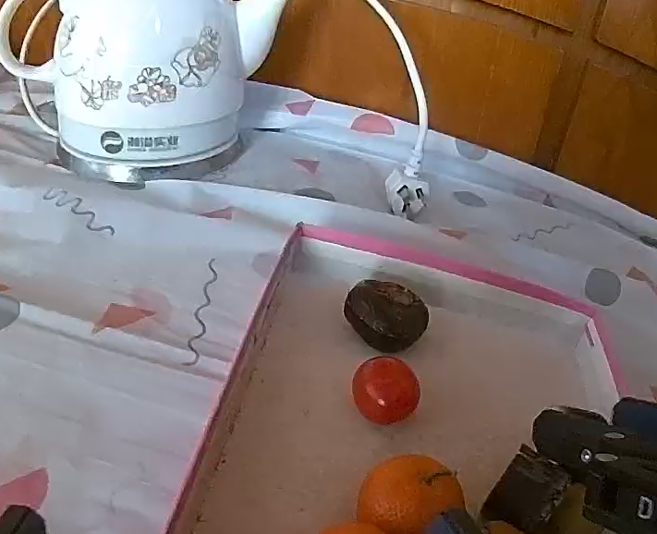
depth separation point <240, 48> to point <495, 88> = 10 cm
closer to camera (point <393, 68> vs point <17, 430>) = point <17, 430>
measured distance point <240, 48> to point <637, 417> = 35 cm
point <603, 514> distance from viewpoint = 13 cm
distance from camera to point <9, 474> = 18 cm
